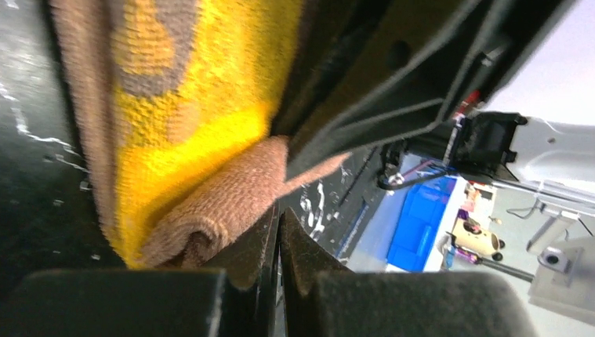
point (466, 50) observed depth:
11.3 centimeters
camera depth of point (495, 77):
13.5 centimeters
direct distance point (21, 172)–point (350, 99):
10.2 centimeters
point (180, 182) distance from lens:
10.5 centimeters
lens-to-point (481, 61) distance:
12.2 centimeters
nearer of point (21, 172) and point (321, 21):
point (21, 172)
